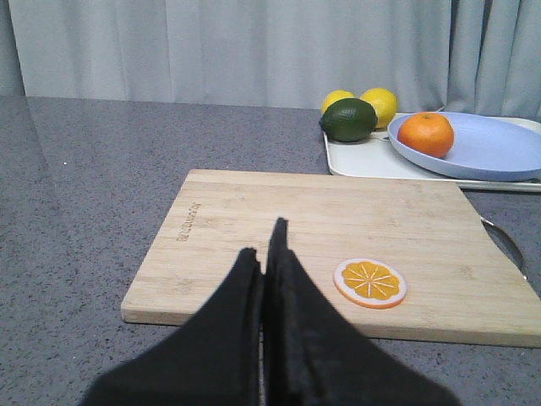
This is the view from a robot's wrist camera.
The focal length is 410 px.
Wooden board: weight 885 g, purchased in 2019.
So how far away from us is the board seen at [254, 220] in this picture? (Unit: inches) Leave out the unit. 16.7
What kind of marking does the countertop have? It is dark grey with fine speckles all over.
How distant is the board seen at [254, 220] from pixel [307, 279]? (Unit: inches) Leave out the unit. 12.9
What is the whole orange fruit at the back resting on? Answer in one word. Plate
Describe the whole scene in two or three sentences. A light wooden board lies on a dark speckled surface, with a flat round citrus slice on it. Behind it are a white tray, a pale blue plate holding an orange fruit, a dark green fruit and two yellow fruits. A dark gripper reaches in from the bottom of the view, and a pale curtain hangs at the back.
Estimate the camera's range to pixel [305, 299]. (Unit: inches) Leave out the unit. 3.5
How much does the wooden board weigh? 885 g
